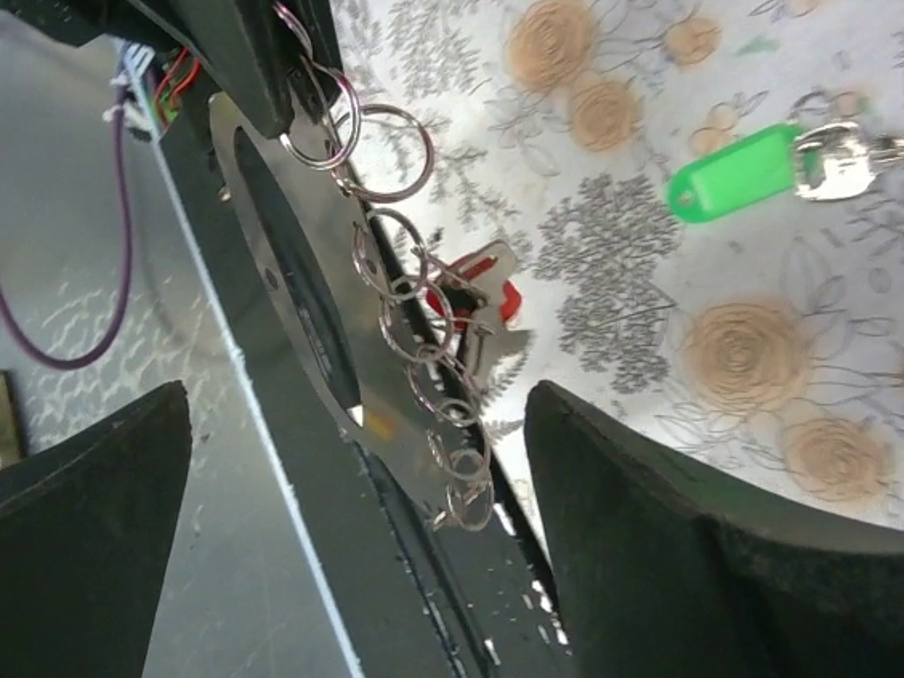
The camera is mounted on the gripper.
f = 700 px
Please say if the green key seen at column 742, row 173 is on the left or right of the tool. Right
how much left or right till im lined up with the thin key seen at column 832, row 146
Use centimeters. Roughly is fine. Right 15 centimeters
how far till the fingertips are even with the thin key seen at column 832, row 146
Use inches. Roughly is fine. 4 inches
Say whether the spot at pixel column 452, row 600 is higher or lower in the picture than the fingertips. Lower
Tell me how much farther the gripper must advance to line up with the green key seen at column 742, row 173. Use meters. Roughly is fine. 0.11 meters
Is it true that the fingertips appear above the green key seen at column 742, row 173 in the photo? No
